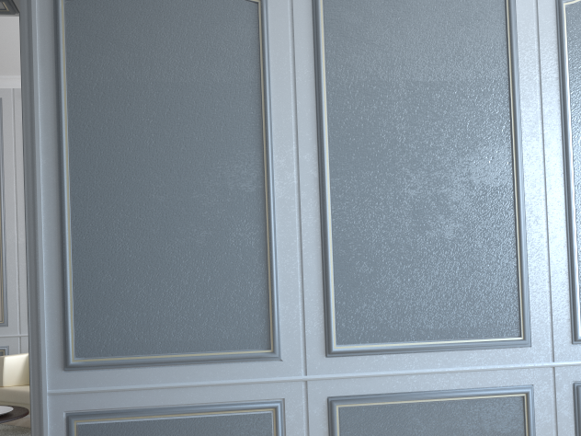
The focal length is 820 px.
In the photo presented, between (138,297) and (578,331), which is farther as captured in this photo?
(578,331)

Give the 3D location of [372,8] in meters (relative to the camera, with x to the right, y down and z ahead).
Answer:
(0.33, -0.84, 3.32)

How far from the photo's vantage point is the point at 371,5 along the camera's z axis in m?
3.32

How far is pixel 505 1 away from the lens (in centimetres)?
341

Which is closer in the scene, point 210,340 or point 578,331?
point 210,340

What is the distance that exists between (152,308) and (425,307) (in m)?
1.08

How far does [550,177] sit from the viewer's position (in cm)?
338

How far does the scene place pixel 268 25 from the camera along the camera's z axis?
10.7 ft

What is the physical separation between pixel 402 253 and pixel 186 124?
3.26 ft

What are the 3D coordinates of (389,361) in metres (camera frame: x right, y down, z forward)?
(0.39, 0.57, 3.22)

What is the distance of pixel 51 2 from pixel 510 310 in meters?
2.18

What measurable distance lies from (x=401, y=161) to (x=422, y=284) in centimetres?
50

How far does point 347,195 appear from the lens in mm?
3247

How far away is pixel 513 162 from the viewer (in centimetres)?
335

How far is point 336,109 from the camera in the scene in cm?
327

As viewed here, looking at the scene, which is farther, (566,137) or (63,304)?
(566,137)

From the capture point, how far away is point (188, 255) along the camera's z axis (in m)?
3.14

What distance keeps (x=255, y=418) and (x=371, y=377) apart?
0.49 m

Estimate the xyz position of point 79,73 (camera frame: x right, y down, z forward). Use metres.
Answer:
(-0.81, -0.55, 3.13)

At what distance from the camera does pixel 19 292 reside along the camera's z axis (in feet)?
21.4

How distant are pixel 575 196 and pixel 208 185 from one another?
4.97ft
